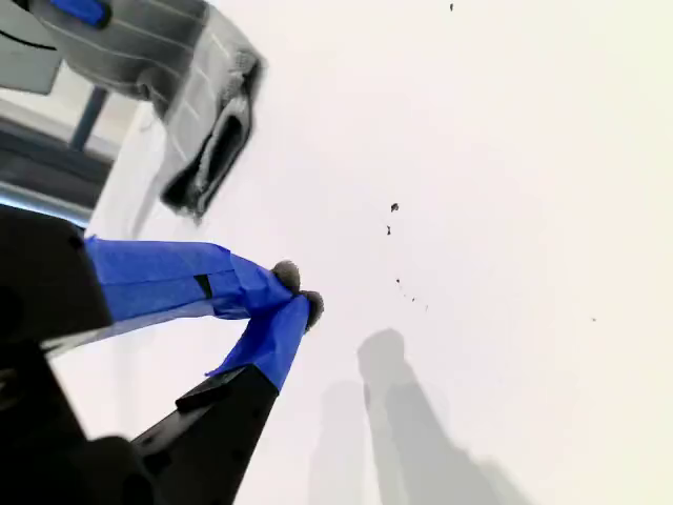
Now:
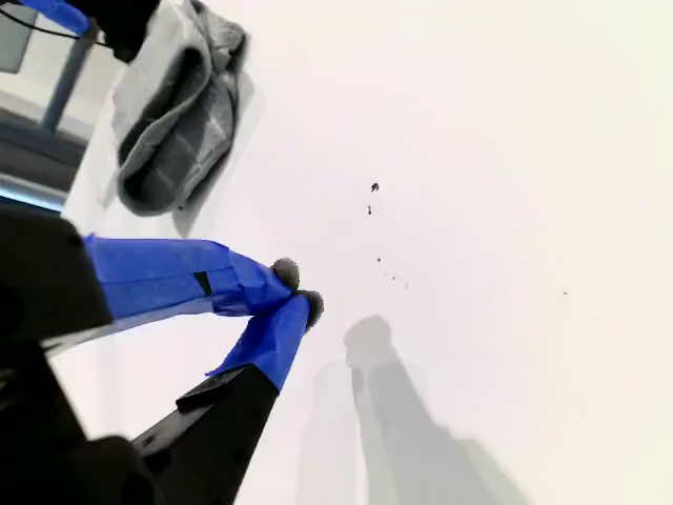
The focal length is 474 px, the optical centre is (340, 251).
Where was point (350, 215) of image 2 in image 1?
[368, 232]
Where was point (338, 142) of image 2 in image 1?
[356, 161]
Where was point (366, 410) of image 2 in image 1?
[381, 428]
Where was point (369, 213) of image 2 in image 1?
[388, 233]
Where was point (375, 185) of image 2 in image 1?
[395, 205]
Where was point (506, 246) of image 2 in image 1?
[523, 264]
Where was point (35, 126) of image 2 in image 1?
[63, 145]
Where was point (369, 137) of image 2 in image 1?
[387, 156]
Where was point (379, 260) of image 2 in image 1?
[397, 281]
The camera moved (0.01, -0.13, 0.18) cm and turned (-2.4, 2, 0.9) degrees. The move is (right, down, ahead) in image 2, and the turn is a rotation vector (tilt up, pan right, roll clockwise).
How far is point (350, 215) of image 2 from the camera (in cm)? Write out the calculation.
Same point in image 1: (368, 232)
Lens distortion: small
With the camera's turn undone = (368, 232) rotated by (2.4, -2, -0.9) degrees = (351, 212)
Shift in y = 212 - 215 = -3 px, too small to triangulate
Depth ≈ 16.9 cm
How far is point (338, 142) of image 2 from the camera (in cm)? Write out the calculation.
Same point in image 1: (356, 161)
Lens distortion: small
With the camera's turn undone = (356, 161) rotated by (2.4, -2, -0.9) degrees = (338, 140)
Shift in y = 140 - 142 = -2 px, too small to triangulate
Depth ≈ 18.6 cm
